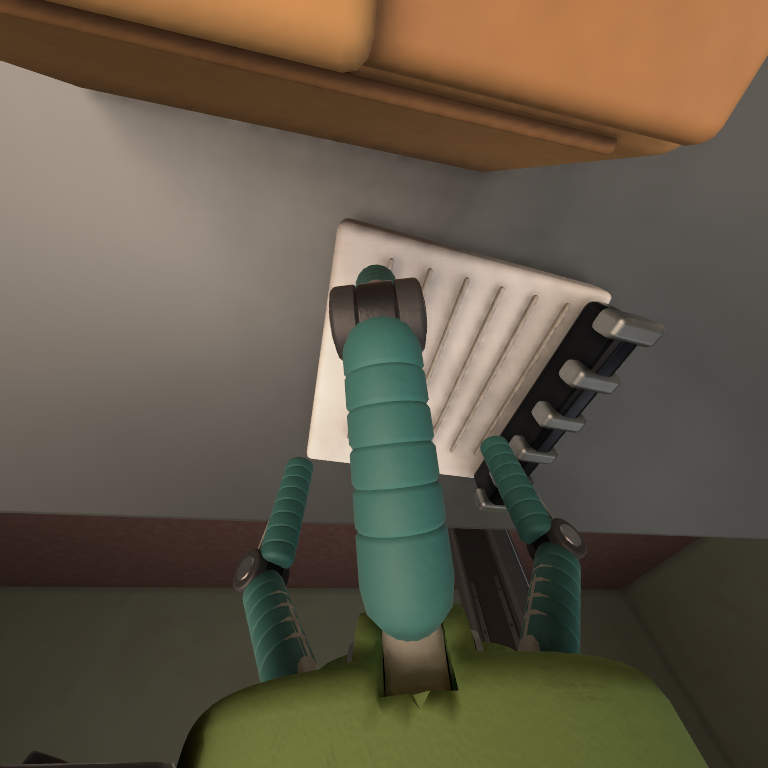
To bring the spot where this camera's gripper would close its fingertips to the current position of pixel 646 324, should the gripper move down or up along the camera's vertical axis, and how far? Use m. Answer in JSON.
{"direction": "up", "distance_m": 0.035}

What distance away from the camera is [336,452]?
0.596ft

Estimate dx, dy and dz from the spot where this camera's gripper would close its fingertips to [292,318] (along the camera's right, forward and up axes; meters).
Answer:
(-0.051, 0.016, 0.046)

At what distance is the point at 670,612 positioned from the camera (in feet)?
6.84

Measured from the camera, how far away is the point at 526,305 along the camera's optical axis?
0.13 metres

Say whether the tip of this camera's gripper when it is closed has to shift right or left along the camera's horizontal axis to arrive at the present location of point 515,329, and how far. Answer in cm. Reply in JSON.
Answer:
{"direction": "right", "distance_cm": 6.0}

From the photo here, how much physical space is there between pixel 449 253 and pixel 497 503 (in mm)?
147

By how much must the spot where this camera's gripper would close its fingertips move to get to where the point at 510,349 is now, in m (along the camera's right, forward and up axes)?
(0.061, 0.013, 0.030)

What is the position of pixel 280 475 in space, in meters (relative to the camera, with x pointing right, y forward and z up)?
(-0.080, 0.220, -0.071)

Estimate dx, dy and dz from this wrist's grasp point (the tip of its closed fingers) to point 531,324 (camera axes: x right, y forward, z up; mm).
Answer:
(68, 5, 41)

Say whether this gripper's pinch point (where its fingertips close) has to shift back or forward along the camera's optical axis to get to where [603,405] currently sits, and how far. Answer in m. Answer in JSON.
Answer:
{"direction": "forward", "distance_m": 0.063}

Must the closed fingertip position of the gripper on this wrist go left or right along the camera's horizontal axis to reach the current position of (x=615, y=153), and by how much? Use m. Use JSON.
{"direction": "right", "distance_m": 0.037}

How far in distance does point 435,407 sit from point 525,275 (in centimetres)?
8.0

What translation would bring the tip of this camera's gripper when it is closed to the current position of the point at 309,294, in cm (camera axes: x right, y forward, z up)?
(-4.0, 0.9, 5.7)

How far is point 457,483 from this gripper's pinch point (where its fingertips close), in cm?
13.9

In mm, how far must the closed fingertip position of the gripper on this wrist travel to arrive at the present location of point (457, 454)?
80

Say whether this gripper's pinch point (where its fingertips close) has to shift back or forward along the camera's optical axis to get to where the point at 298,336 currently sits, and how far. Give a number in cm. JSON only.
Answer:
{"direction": "forward", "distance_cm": 2.2}

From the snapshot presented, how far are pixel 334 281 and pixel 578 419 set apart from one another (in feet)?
0.43

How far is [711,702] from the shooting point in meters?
1.82

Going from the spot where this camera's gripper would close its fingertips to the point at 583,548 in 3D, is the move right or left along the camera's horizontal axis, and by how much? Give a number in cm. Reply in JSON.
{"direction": "right", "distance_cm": 6.8}
